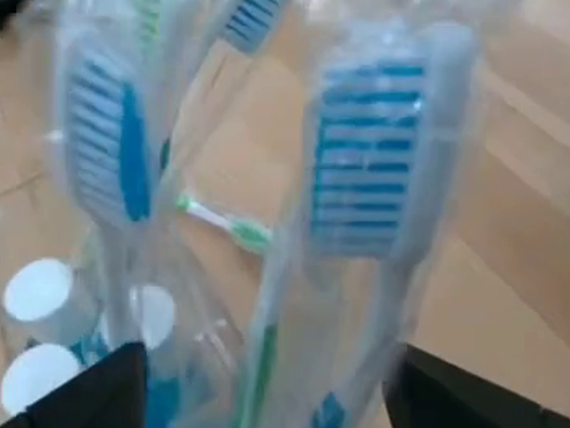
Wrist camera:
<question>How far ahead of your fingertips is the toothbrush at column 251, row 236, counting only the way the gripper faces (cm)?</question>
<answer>around 16.8 cm</answer>
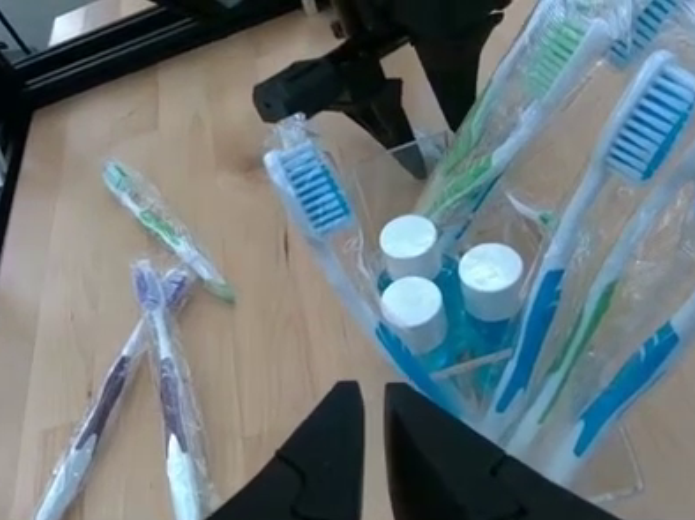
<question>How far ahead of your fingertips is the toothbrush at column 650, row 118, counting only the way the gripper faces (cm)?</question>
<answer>around 4.9 cm</answer>
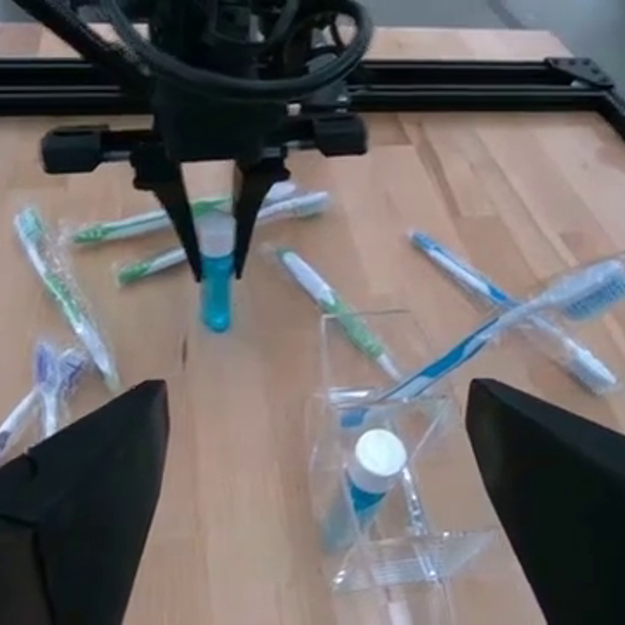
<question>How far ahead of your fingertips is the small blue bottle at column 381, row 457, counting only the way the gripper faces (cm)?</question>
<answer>around 11.4 cm</answer>
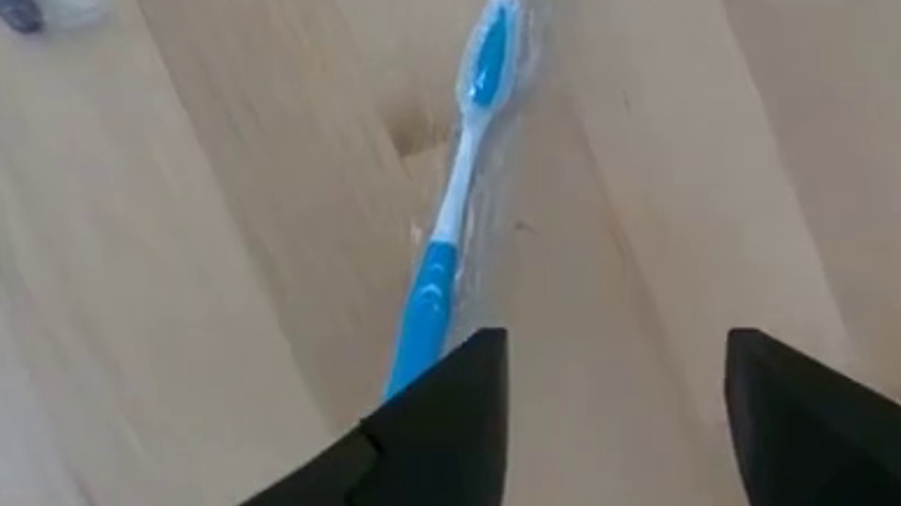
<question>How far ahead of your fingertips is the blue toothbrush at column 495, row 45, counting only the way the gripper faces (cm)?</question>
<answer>around 8.9 cm</answer>
